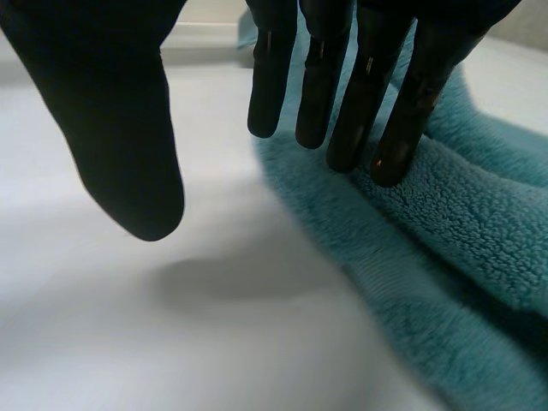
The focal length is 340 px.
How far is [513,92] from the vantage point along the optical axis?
18.12 inches

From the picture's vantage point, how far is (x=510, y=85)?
0.48m

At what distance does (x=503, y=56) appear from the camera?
0.61 m
